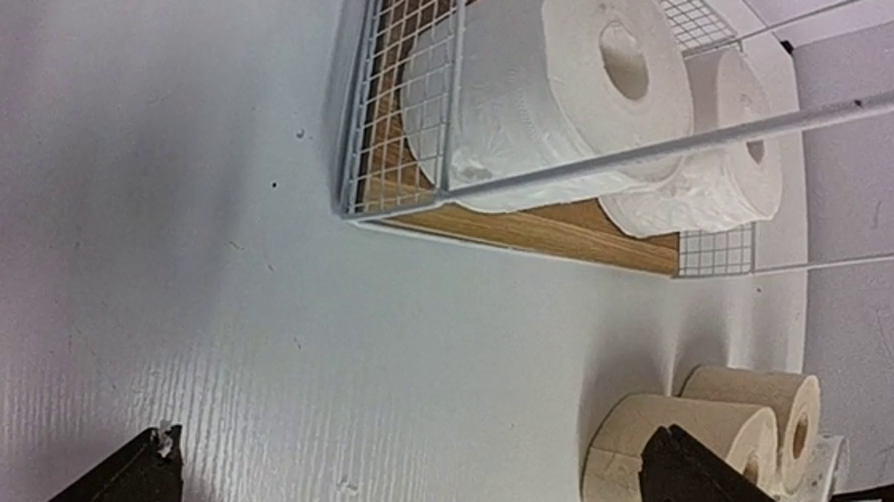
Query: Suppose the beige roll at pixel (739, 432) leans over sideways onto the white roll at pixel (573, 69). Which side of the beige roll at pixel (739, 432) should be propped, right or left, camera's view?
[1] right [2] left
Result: 2
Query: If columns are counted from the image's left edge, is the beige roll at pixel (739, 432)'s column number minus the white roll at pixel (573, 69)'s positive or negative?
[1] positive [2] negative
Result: 1
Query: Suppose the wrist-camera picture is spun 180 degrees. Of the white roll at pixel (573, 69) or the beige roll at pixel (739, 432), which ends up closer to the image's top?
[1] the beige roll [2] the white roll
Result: 1
